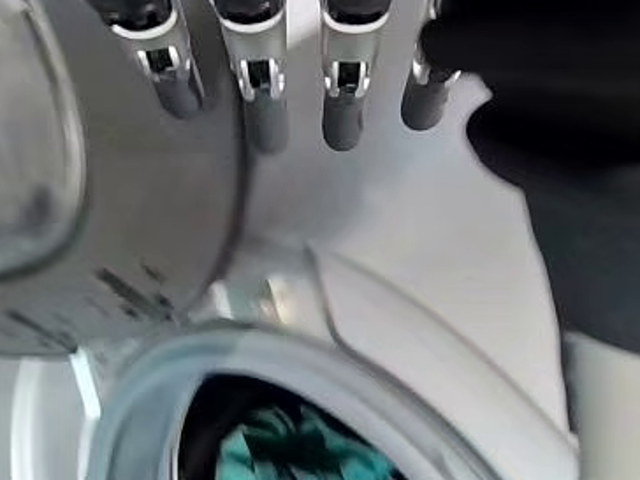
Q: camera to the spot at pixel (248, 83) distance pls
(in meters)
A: 0.154m
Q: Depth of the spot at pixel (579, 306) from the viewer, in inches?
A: 2.9in
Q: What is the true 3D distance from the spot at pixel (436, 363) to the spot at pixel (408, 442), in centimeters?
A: 4.2cm
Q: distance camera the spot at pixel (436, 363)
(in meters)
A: 0.235m
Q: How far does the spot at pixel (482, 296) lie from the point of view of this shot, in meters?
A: 0.219m
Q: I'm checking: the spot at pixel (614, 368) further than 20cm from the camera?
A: No
